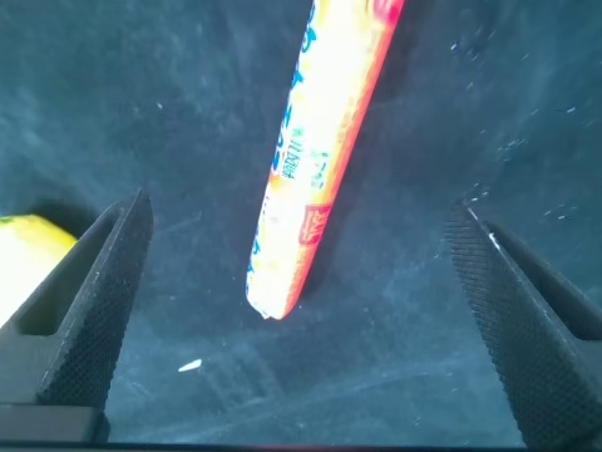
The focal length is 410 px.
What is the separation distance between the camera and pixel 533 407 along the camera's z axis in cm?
9.1

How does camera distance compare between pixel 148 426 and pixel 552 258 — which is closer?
pixel 552 258

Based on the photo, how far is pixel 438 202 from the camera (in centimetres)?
17.8

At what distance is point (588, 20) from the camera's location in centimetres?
14.0

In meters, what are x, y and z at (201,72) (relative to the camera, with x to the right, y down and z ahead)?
(-0.040, -0.061, 0.160)

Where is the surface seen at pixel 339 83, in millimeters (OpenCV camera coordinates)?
(12, -46, 135)

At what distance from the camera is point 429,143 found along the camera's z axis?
0.540 feet

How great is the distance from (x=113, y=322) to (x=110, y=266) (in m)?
0.014

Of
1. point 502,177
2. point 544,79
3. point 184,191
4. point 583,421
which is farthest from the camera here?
point 184,191

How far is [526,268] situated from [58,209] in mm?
212

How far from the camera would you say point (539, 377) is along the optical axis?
89mm

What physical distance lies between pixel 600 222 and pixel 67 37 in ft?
0.754

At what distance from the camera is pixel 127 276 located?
105mm

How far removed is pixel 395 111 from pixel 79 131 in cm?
14.0

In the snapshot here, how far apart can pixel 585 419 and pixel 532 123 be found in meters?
0.114

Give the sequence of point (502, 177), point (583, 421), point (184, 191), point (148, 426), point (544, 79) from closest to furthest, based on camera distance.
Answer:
point (583, 421) → point (544, 79) → point (502, 177) → point (184, 191) → point (148, 426)

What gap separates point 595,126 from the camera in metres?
0.156

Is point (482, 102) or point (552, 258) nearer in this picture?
point (482, 102)

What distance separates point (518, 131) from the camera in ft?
0.522

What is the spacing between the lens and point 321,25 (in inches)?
5.02

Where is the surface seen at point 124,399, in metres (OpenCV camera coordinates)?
(-0.135, 0.133, 0.299)

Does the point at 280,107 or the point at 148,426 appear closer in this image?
the point at 280,107

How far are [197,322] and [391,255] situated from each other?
0.122m
